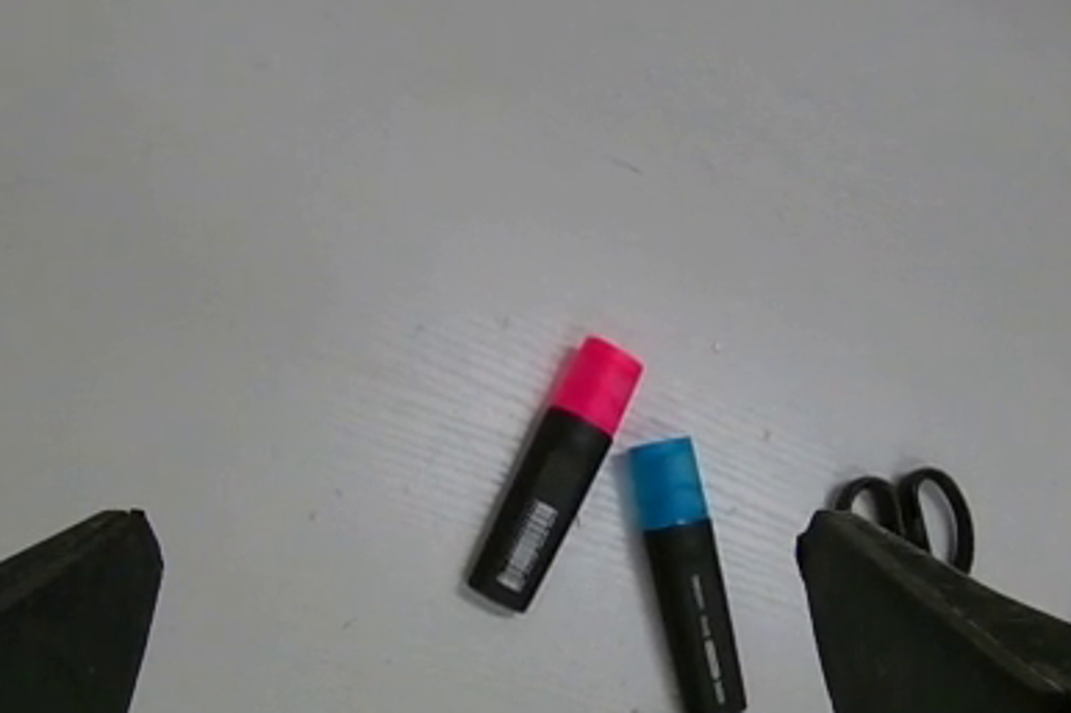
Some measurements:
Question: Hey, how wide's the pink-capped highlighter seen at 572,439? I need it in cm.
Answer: 2.6 centimeters

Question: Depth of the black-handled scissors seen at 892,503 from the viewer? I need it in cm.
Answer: 44.1 centimeters

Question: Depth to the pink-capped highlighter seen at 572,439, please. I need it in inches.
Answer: 15.5 inches

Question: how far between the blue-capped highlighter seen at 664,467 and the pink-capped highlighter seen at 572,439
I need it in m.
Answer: 0.038 meters

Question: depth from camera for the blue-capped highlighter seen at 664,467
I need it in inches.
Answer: 15.9 inches

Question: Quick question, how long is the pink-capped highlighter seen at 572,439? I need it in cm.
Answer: 10.4 centimeters

